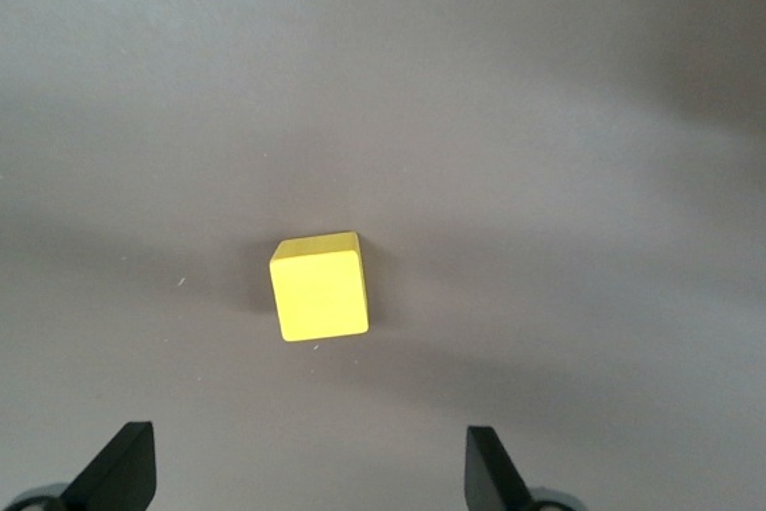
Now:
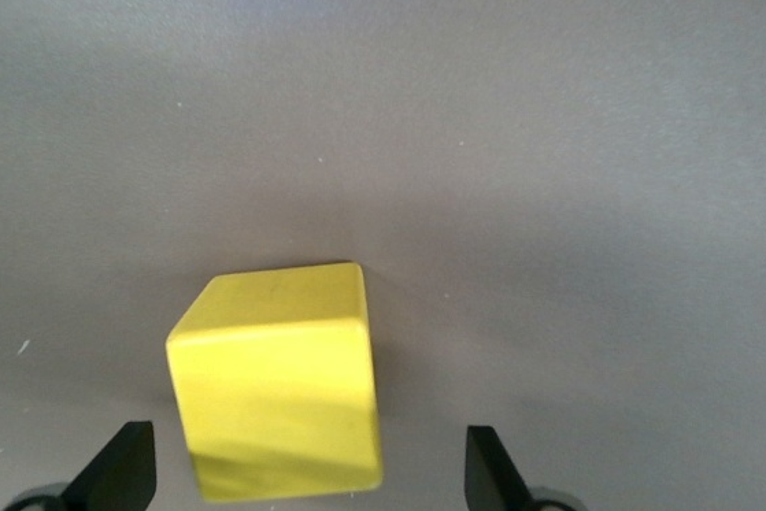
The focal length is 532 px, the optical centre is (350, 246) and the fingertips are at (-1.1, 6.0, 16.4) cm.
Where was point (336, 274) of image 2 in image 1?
[344, 236]
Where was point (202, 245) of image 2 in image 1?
[276, 225]
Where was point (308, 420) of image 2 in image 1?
[333, 300]
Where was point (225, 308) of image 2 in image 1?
[293, 250]
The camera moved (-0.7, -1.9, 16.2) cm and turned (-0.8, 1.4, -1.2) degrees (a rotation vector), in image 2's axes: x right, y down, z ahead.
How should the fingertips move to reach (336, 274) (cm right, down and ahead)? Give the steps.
In image 1: (344, 236)
Lens distortion: small
Corrected for the turn = (344, 236) rotated by (0.8, -1.4, 1.2) degrees = (331, 228)
Parallax in y = 228 - 274 = -46 px
Pixels from centre = 228 - 246 = -18 px
Depth = (focal length × move down - pixels from centre × move ahead) / parallax = (532 × (-1.9) - (-18) × 16.2) / (-46) = (-1010.8 - (-291.6)) / (-46) = -719.2 / (-46) = 15.6 cm
Right of the camera = (x - centre x) × depth / focal length = (336 - 350) × 15.6 / 532 = -0.4 cm
Down from the camera = (y - centre y) × depth / focal length = (274 - 246) × 15.6 / 532 = 0.8 cm
Offset = (right, down, depth) - fingertips = (-0.4, 0.8, 15.6) - (-1.1, 6.0, 16.4) = (0.7, -5.2, -0.8) cm
Would closing now pinch that exact spot? no
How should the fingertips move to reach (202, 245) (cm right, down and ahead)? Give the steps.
In image 1: (276, 225)
Lens distortion: small
Corrected for the turn = (276, 225) rotated by (0.8, -1.4, 1.2) degrees = (263, 216)
Parallax in x = 263 - 202 = 61 px
Pixels from centre = 263 - 350 = -87 px
Depth = (focal length × move right - pixels from centre × move ahead) / parallax = (532 × (-0.7) - (-87) × 16.2) / 61 = (-372.4 - (-1409.4)) / 61 = 1037 / 61 = 17.0 cm
Right of the camera = (x - centre x) × depth / focal length = (202 - 350) × 17.0 / 532 = -4.7 cm
Down from the camera = (y - centre y) × depth / focal length = (245 - 246) × 17.0 / 532 = 0.0 cm
Offset = (right, down, depth) - fingertips = (-4.7, 0.0, 17.0) - (-1.1, 6.0, 16.4) = (-3.6, -6.0, 0.6) cm
Would closing now pinch that exact spot? no
